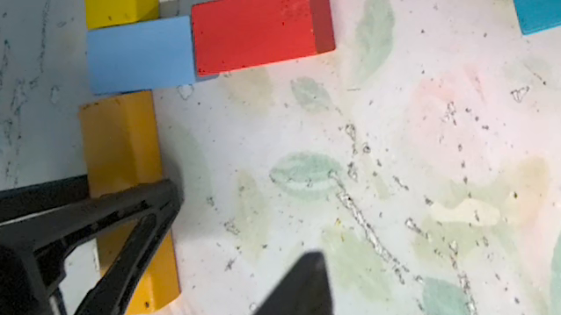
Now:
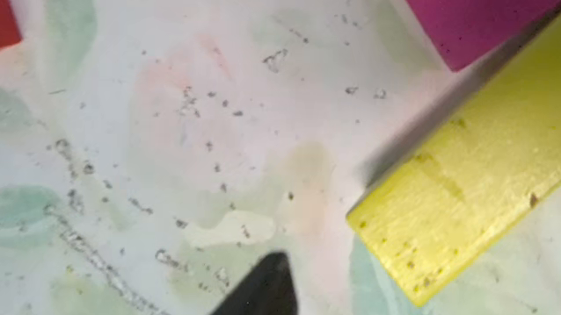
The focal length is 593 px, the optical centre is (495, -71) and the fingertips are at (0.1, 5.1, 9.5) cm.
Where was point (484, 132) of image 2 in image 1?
out of view
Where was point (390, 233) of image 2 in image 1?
out of view
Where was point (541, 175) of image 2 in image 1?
out of view
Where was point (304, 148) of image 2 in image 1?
[531, 161]
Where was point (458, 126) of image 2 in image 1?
out of view
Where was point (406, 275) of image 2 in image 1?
out of view
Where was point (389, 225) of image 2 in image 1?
out of view
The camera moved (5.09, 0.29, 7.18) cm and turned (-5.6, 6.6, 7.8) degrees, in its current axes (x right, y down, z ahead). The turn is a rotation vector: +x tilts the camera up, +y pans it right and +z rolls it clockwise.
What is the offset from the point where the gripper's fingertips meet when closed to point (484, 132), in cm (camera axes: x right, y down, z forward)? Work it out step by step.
In image 1: out of view, so can't triangulate
Depth ≈ 14.4 cm
Right of the camera ≈ -0.3 cm
Down from the camera ≈ 4.6 cm
From the fingertips = (right, down, depth) - fingertips = (-0.3, 4.6, 14.4) - (0.1, 5.1, 9.5) = (-0.4, -0.5, 4.9) cm
Between the fingers? no
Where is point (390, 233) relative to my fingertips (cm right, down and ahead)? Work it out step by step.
In image 1: out of view, so can't triangulate
Depth ≈ 14.9 cm
Right of the camera ≈ -2.6 cm
Down from the camera ≈ 7.1 cm
From the fingertips = (right, down, depth) - fingertips = (-2.6, 7.1, 14.9) - (0.1, 5.1, 9.5) = (-2.7, 2.0, 5.4) cm
Between the fingers? no
